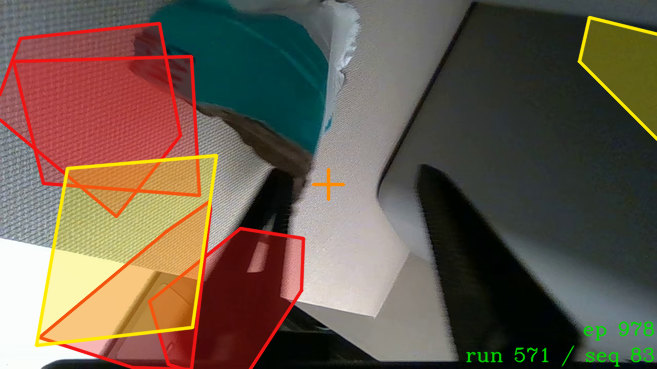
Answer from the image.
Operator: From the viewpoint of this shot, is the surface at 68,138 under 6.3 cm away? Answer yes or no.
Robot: no
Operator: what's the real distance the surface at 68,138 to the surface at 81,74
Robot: 2.5 cm
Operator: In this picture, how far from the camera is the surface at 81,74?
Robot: 12.4 cm
